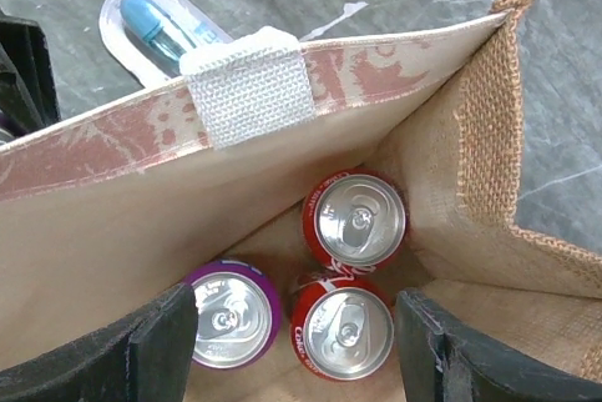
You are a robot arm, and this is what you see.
Prompt: Would you need to slide right to line up with the purple can @ [231, 320]? (Y/N)
Response: N

Prompt: In gripper-forward terms, how far away is the purple can @ [231, 320] from the tips in cm?
Response: approx. 5.6 cm

